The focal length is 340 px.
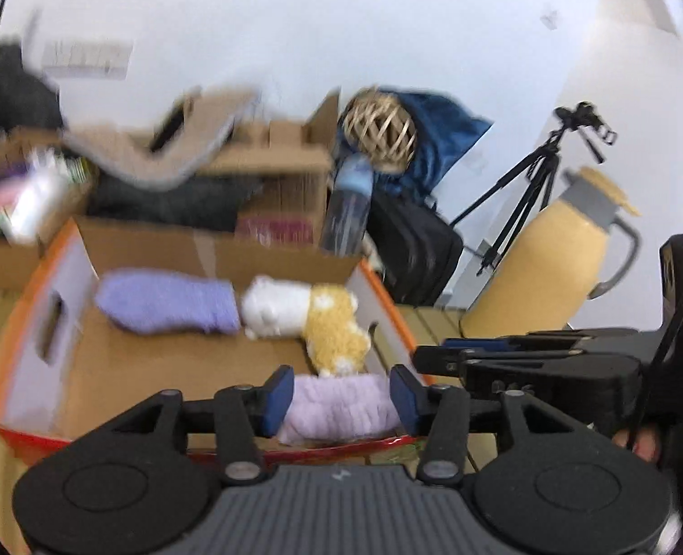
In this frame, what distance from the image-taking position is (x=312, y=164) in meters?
0.440

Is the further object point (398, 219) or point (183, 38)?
point (183, 38)

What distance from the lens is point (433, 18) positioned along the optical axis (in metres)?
0.715

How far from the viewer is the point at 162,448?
0.199 feet

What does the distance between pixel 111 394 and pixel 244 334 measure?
147 millimetres

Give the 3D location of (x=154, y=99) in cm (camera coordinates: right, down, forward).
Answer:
(-45.1, -43.5, 64.2)

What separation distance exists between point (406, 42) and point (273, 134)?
0.466m

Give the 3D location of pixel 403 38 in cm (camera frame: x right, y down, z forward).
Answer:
(16.8, -65.2, 73.9)

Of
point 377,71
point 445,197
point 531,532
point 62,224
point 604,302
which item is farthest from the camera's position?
point 604,302

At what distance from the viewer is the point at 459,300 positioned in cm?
128.1

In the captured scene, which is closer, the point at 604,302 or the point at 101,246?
the point at 101,246

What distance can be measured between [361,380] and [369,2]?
878 millimetres

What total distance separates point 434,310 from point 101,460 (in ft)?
1.631

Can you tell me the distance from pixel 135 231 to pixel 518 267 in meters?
0.451

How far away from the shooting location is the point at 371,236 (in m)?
0.572

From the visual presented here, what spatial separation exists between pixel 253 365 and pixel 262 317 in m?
0.045

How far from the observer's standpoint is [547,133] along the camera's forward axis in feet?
3.480

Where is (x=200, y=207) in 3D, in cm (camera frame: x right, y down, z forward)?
(-15.9, -8.0, 35.4)

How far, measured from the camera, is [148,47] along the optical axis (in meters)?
0.554

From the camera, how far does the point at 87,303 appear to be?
0.264 metres

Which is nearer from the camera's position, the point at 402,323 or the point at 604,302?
the point at 402,323

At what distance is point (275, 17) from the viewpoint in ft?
2.027

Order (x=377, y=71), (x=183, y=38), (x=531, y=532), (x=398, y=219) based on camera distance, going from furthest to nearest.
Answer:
1. (x=377, y=71)
2. (x=183, y=38)
3. (x=398, y=219)
4. (x=531, y=532)
